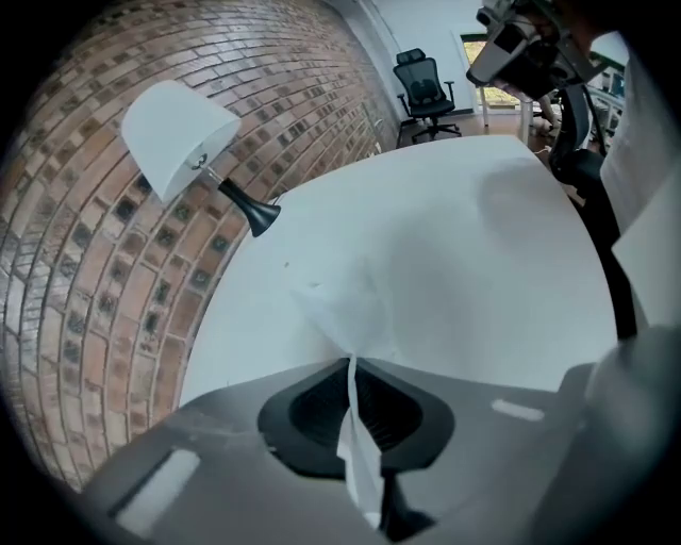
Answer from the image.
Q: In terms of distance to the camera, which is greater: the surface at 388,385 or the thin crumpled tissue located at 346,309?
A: the thin crumpled tissue located at 346,309
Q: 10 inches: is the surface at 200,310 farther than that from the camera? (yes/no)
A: yes
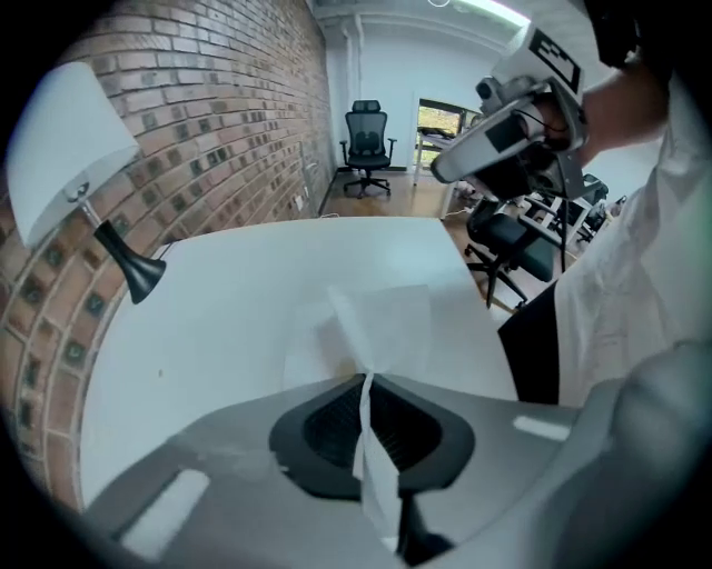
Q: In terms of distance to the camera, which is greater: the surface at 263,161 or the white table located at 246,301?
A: the surface at 263,161
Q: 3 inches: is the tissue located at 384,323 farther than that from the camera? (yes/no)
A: yes
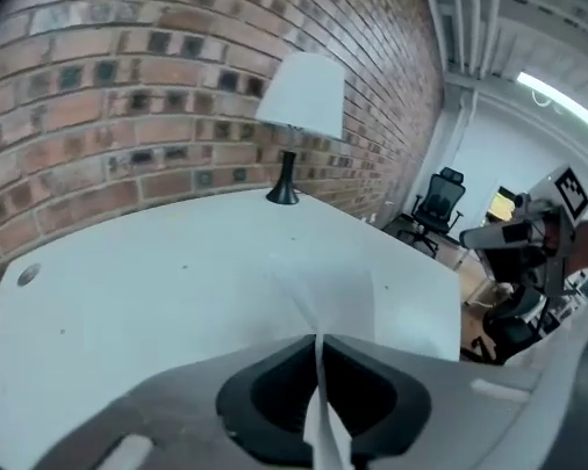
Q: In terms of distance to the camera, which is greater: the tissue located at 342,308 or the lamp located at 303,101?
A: the lamp
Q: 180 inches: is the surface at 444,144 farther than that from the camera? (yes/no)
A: no
